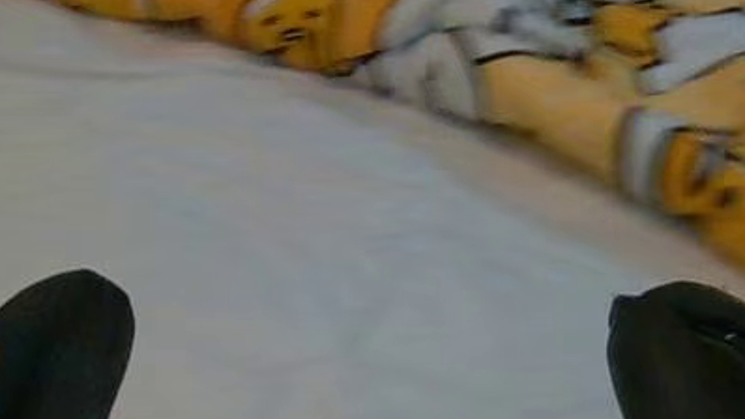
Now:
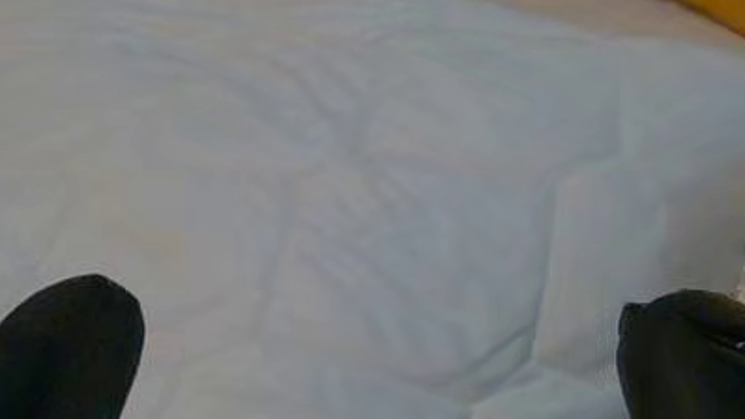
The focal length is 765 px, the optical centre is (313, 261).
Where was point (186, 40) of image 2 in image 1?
[208, 197]
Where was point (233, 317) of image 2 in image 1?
out of view
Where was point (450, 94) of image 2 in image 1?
[458, 305]
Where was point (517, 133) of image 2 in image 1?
[521, 361]
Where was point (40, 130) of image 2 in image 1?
[43, 263]
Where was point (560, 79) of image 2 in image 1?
[575, 310]
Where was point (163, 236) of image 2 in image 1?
[133, 404]
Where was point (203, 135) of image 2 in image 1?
[200, 301]
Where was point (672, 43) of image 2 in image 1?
hidden
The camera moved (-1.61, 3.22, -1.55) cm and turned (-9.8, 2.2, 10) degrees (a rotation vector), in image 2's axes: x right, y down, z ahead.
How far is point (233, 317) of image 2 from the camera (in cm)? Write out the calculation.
Same point in image 1: out of view, so can't triangulate
Estimated depth ~ 33.0 cm
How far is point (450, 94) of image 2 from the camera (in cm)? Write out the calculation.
Same point in image 1: (458, 305)
Lens distortion: small
Without the rotation = (458, 305) rotated by (9.8, -2.2, -10) degrees = (423, 151)
Disparity in y = 151 - 94 = 57 px
Pixels from centre = 151 - 261 = -110 px
Depth = (focal length * move down - pixels from centre * move ahead) / disparity = (765 * 3.22 - (-110) * (-1.55)) / 57 = (2463.3 - 170.5) / 57 = 2292.8 / 57 = 40.2 cm
